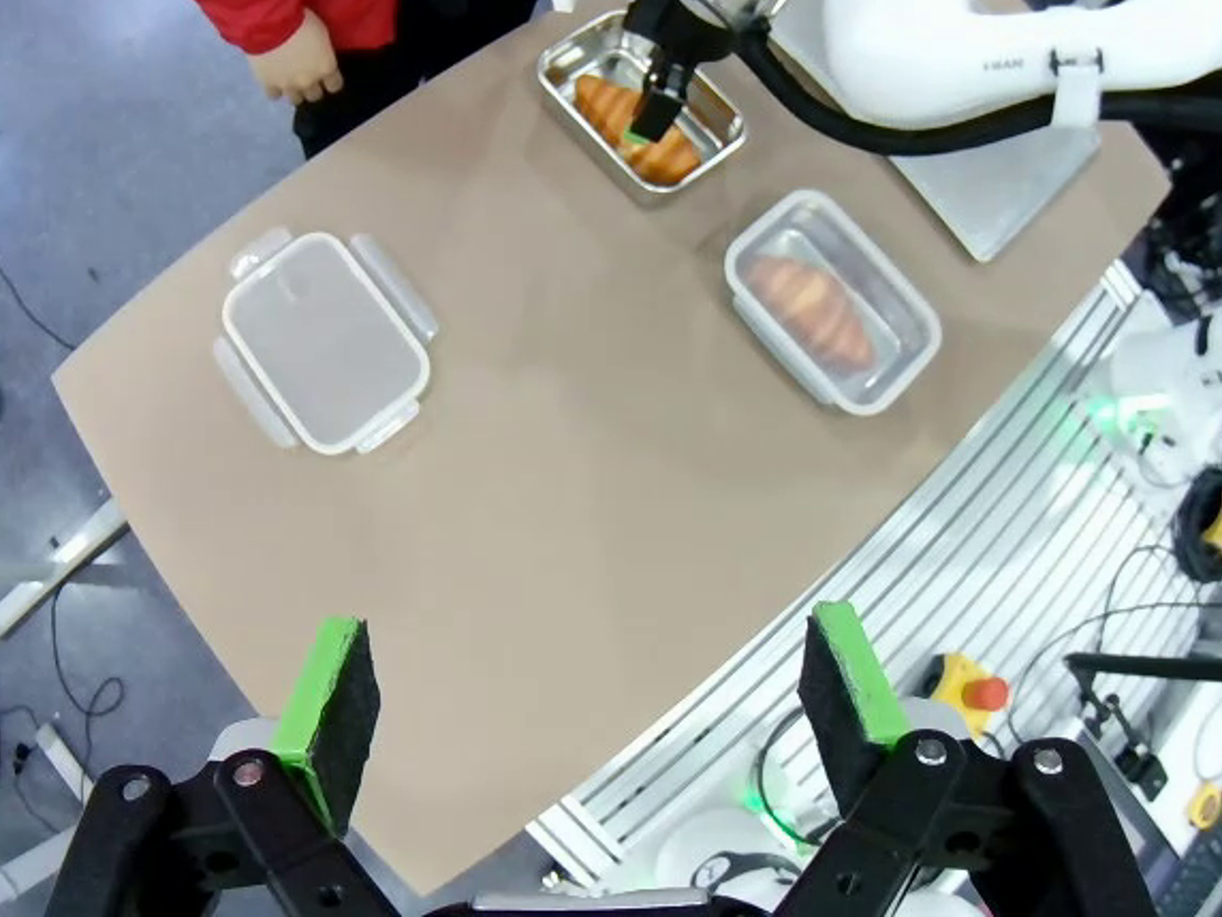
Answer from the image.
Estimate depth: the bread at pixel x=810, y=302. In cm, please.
The distance from the camera to the bread at pixel x=810, y=302 is 66.4 cm.
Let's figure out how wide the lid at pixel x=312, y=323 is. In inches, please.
The span of the lid at pixel x=312, y=323 from edge to edge is 5.2 in.
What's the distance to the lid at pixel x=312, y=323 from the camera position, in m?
Seen from the camera, the lid at pixel x=312, y=323 lies at a depth of 0.650 m.
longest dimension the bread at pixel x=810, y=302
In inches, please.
The longest measurement of the bread at pixel x=810, y=302 is around 5.5 in.
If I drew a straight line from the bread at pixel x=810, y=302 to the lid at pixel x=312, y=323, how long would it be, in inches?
In the real scene, the bread at pixel x=810, y=302 and the lid at pixel x=312, y=323 are separated by 17.3 in, point to point.
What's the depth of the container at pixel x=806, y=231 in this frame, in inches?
From where the picture was taken, the container at pixel x=806, y=231 is about 27.4 in away.
